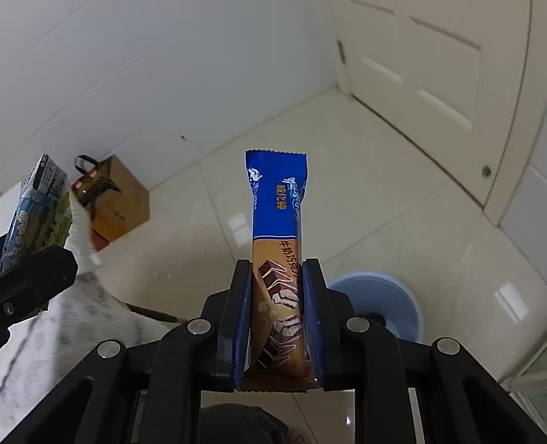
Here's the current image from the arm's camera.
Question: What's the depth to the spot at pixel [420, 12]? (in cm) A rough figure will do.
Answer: 55 centimeters

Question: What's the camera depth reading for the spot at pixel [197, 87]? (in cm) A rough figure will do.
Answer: 107 centimeters

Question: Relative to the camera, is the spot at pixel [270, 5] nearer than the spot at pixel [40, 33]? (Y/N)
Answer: N

